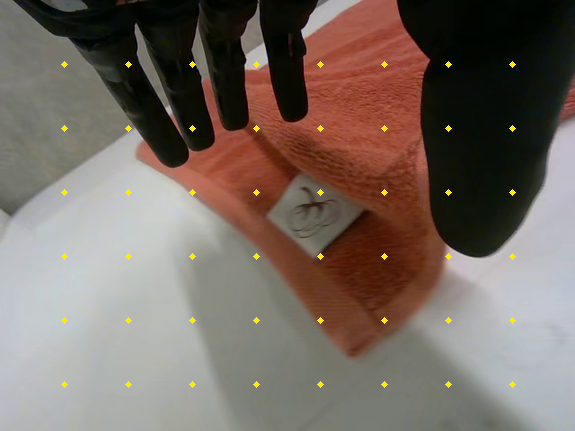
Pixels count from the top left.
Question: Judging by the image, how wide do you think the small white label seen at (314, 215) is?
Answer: 1.3 in

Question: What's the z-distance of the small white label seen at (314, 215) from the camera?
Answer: 7.1 in

